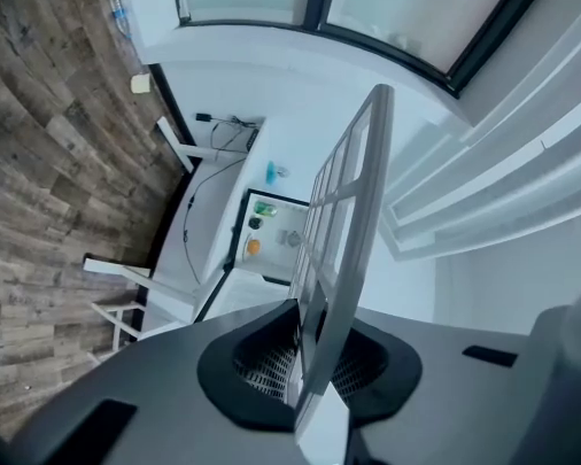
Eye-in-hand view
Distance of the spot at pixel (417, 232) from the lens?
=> 107.5cm
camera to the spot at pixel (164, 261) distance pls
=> 113.1cm
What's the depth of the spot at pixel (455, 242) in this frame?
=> 73.4cm
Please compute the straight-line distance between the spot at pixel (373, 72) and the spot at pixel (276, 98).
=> 48.0cm
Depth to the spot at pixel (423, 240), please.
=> 110.4cm
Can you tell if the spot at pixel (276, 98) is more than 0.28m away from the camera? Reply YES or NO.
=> YES
